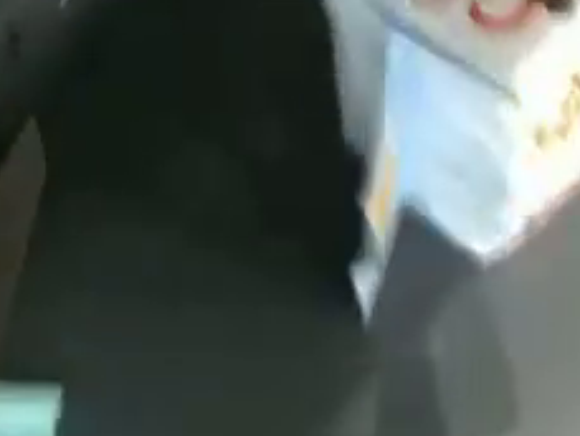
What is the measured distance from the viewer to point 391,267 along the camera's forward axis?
29.3 cm

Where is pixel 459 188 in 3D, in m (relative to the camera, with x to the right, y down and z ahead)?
(0.046, -0.008, 0.225)

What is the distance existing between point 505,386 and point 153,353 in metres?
0.122

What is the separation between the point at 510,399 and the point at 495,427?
1.0 centimetres

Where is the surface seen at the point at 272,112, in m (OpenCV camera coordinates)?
(-0.006, -0.041, 0.322)

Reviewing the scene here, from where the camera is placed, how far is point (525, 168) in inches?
8.19

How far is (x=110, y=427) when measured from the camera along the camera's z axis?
0.965 ft

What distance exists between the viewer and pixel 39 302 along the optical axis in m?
0.318

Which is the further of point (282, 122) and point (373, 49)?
point (282, 122)

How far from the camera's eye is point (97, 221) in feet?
1.057

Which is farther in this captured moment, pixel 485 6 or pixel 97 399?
pixel 97 399

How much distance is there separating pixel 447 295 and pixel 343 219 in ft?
0.154

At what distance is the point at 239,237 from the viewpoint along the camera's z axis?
310mm

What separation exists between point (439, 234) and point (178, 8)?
0.458 ft

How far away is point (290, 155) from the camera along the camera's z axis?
12.45 inches

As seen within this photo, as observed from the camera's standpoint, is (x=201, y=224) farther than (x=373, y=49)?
Yes

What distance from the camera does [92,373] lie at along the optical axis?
0.303 metres

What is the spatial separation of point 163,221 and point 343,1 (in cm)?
13.7

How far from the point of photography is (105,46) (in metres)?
0.328

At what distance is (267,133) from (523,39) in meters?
0.143

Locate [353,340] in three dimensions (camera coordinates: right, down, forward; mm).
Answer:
(22, 42, 287)
